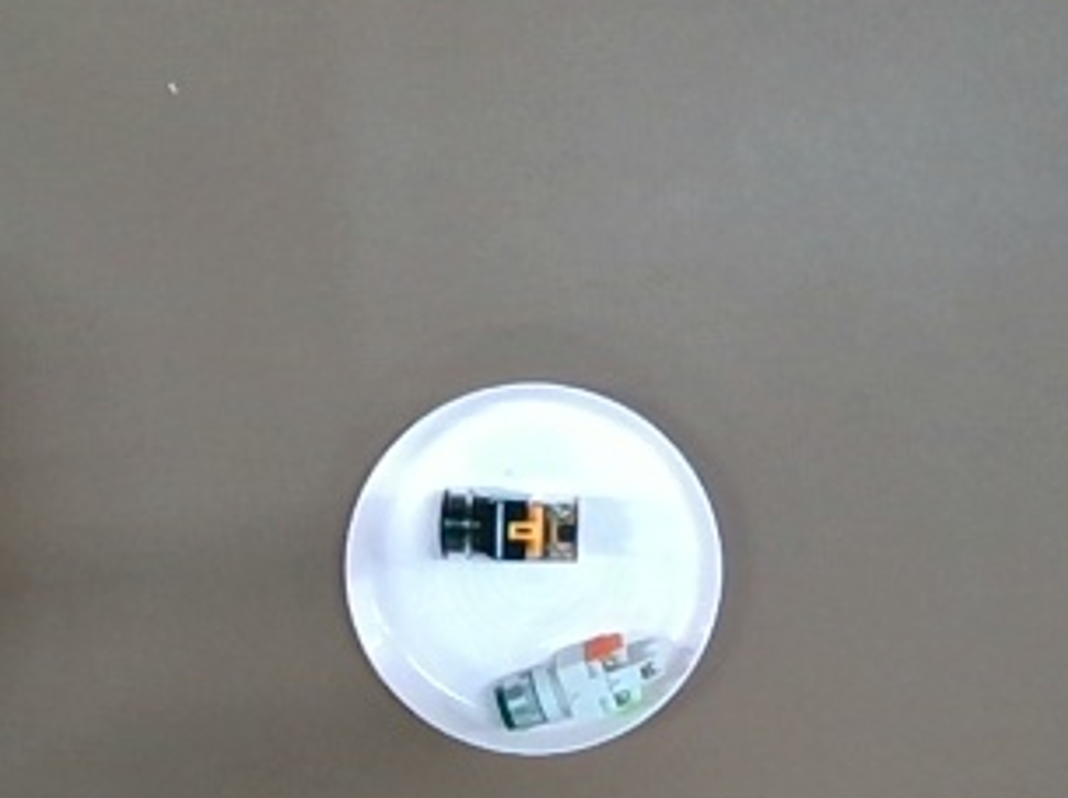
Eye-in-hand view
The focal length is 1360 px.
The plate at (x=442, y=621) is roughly 7 inches across.
